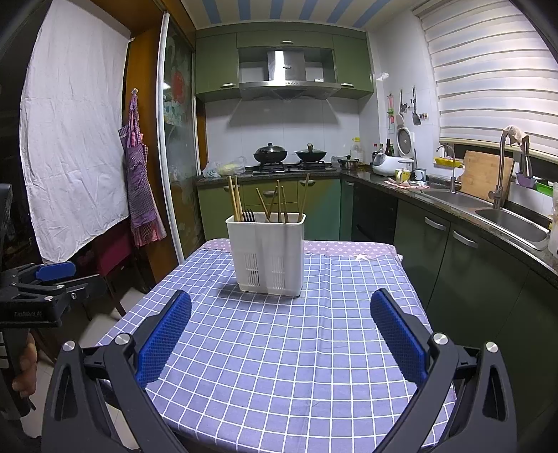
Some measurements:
**Do you have the white utensil holder in sight?**
Yep

**What is the depth value of point column 444, row 272? In inches, please.**
28 inches

